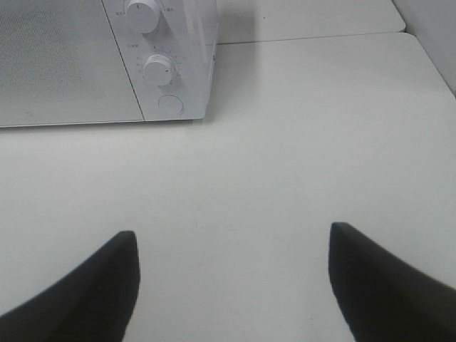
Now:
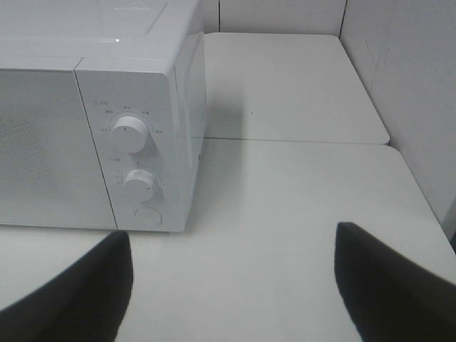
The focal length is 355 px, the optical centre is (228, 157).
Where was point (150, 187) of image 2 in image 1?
[168, 70]
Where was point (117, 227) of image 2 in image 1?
[144, 120]
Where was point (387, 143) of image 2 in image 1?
[403, 30]
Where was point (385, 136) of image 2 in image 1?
[400, 23]
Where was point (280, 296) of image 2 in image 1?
[296, 163]
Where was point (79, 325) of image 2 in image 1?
on the gripper
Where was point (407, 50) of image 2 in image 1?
out of view
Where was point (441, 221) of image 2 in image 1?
[454, 90]
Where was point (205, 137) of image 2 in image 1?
[218, 43]
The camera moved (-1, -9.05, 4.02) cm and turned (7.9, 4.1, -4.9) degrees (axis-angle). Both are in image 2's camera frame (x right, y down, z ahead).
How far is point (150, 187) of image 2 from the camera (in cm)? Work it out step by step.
Match in image 1: (168, 70)
Lens distortion: small
Without the rotation = (168, 70) rotated by (-7.9, -4.1, 4.9) degrees = (149, 114)
Shift in y = 114 - 187 = -73 px
Pixels from centre = 114 - 157 = -43 px
Depth = (focal length * move down - pixels from centre * move ahead) / shift = (355 * (-9.05) - (-43) * 4.02) / (-73) = (-3212.75 - (-172.86)) / (-73) = -3039.89 / (-73) = 41.6 cm
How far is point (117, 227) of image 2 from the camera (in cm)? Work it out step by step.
Match in image 1: (144, 120)
Lens distortion: small
Without the rotation = (144, 120) rotated by (-7.9, -4.1, 4.9) degrees = (119, 161)
Shift in y = 161 - 227 = -66 px
Pixels from centre = 161 - 157 = 4 px
Depth = (focal length * move down - pixels from centre * move ahead) / shift = (355 * (-9.05) - 4 * 4.02) / (-66) = (-3212.75 - 16.08) / (-66) = -3228.83 / (-66) = 48.9 cm
